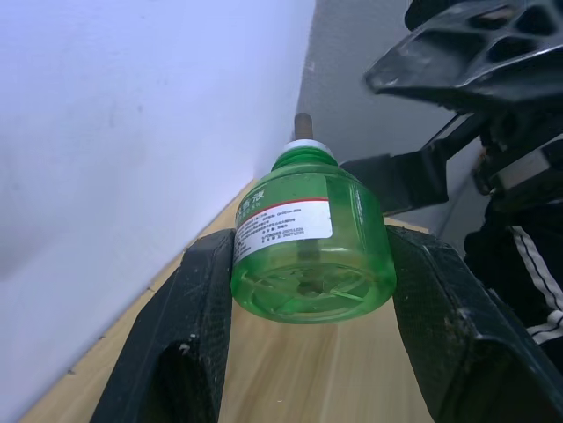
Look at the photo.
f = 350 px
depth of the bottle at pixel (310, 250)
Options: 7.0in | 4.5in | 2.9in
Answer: 2.9in
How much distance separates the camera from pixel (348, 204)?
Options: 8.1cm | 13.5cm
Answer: 8.1cm
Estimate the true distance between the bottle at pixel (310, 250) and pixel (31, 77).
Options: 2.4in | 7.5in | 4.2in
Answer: 7.5in
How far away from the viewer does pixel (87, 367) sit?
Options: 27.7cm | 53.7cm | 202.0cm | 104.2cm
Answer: 27.7cm
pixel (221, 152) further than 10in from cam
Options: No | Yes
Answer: Yes
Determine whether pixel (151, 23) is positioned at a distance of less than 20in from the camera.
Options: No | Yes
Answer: Yes
